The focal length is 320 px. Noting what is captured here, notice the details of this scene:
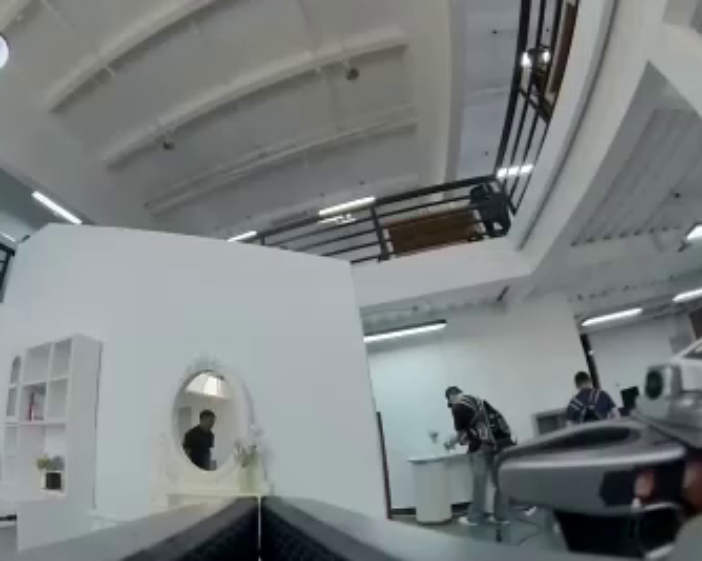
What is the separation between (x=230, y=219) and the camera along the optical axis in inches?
251.31

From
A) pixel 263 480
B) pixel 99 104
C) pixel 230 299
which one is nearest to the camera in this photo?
pixel 263 480

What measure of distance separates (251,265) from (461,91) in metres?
4.049

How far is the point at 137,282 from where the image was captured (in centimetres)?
198.2

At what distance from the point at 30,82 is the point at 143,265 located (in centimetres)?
450.4

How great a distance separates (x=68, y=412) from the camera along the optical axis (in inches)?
52.61

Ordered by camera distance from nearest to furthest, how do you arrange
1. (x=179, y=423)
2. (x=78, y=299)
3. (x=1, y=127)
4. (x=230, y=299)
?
(x=179, y=423) → (x=230, y=299) → (x=78, y=299) → (x=1, y=127)

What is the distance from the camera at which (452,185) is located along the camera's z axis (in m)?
3.943

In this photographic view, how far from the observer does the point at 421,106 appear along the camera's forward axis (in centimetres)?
518.3

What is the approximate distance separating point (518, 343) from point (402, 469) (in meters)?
2.108

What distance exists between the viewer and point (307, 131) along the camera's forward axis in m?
5.394

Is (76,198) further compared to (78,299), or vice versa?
(76,198)

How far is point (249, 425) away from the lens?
1.412 metres

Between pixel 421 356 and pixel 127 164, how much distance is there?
19.122 feet

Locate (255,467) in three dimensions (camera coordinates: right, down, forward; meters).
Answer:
(-0.416, 0.891, 1.282)

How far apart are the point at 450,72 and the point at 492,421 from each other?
13.511ft

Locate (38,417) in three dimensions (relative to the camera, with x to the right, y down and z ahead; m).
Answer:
(-2.264, 0.963, 1.432)

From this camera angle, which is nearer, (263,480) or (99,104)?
(263,480)

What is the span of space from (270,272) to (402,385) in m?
2.696

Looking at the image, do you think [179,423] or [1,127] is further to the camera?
[1,127]

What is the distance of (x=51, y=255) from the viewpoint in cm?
240.7

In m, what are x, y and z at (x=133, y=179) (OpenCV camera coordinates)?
(-3.953, -2.116, 5.033)

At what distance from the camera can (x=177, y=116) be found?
4349mm
